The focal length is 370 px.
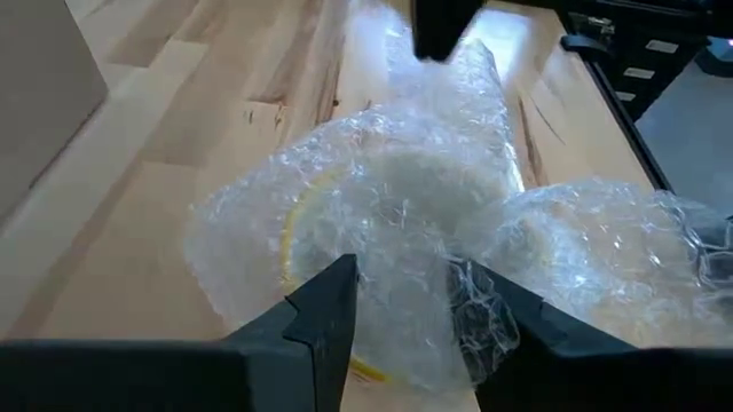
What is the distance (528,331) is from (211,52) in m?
0.366

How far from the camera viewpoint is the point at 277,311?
0.074 m

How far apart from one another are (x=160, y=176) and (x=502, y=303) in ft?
0.799

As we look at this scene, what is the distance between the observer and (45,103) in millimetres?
226

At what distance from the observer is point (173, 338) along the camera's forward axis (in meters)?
0.187

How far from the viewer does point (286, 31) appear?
0.378 m

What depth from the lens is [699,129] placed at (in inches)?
68.07

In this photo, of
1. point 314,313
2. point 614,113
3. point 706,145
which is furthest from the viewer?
point 706,145

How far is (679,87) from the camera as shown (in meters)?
1.964

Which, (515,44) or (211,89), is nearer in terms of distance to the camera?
(211,89)

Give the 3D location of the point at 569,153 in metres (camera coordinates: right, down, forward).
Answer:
(0.177, -0.050, 0.327)

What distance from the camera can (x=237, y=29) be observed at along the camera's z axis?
36.7cm

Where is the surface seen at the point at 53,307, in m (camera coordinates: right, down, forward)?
(-0.161, 0.050, 0.187)

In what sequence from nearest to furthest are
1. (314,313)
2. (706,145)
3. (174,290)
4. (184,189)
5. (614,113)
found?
(314,313) < (174,290) < (184,189) < (614,113) < (706,145)

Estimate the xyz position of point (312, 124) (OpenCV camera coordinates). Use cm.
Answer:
(-4.6, -6.9, 30.0)

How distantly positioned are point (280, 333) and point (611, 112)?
427 mm

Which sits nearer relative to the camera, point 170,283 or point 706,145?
point 170,283

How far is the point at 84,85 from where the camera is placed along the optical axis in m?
0.258

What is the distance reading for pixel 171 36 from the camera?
34.5 cm

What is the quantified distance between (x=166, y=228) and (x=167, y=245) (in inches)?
0.49

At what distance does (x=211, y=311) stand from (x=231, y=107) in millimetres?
172

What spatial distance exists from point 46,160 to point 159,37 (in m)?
0.170
